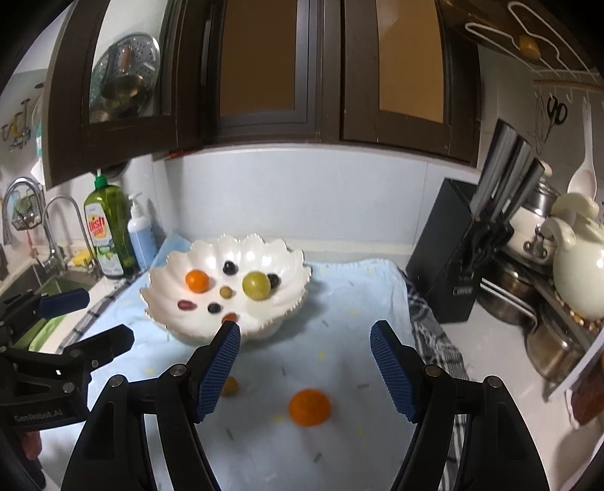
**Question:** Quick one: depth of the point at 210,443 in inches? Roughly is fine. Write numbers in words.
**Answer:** seven inches

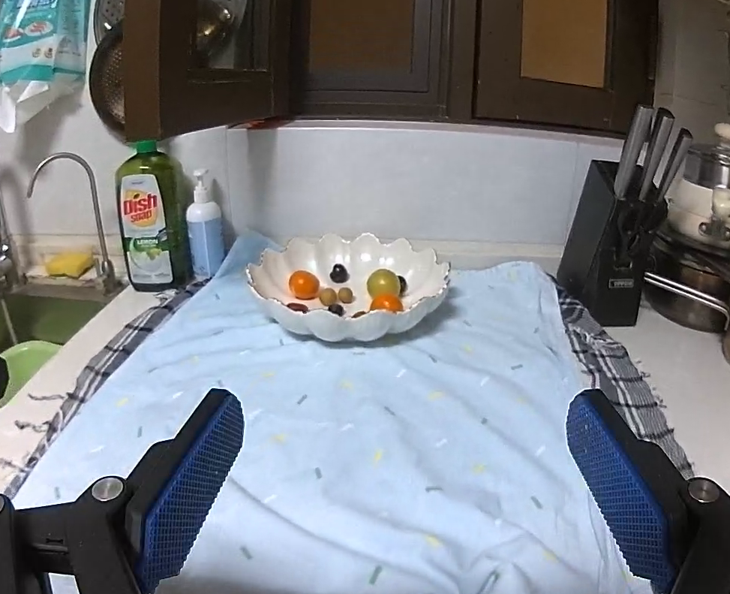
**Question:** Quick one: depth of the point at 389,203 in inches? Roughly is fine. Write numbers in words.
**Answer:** thirty inches

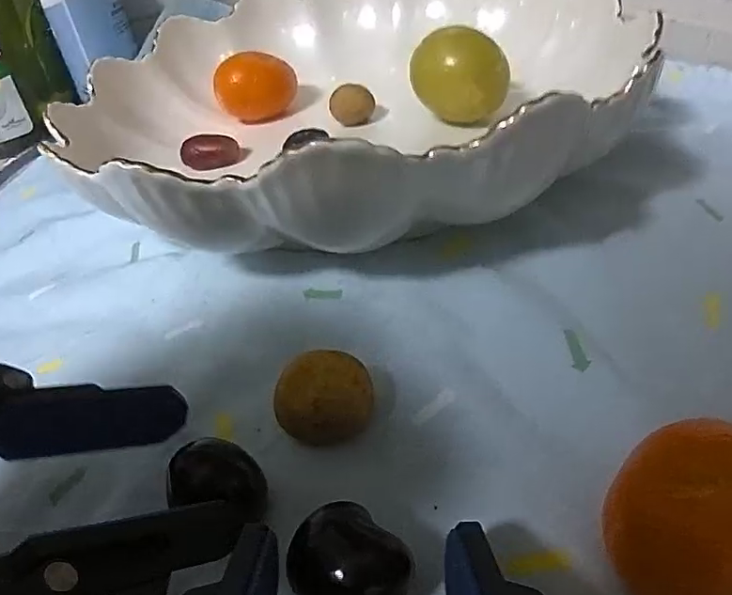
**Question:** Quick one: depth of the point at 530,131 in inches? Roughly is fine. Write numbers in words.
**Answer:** six inches

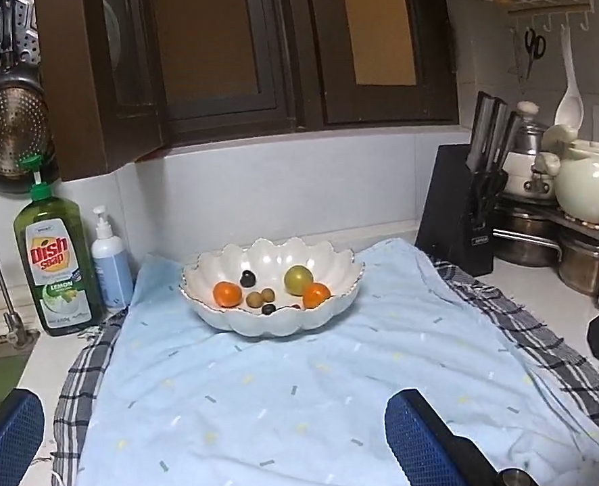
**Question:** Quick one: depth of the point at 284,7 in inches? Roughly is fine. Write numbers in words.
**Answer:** twenty-nine inches

